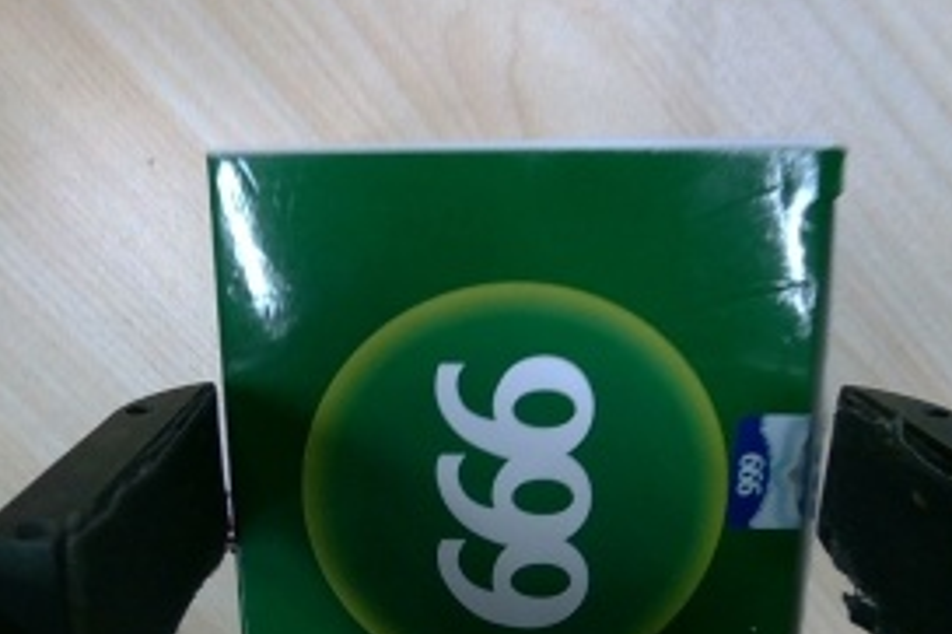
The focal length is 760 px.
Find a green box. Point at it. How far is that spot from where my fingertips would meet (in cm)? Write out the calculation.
Where the fingertips would meet: pixel (513, 418), depth ≈ 11.2 cm
Green box: pixel (523, 320), depth ≈ 8.0 cm
Ahead = object depth - fingertip depth = 8.0 - 11.2 = -3.2 cm
Right of the fingertips ≈ -0.2 cm
Down from the fingertips ≈ -1.2 cm
Straight-line distance = sqrt(ahead^2 + right^2 + down^2) = sqrt((-3.2)^2 + (-0.2)^2 + (-1.2)^2) = 3.4 cm
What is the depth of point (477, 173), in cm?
7.6
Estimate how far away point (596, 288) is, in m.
0.08
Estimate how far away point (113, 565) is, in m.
0.07
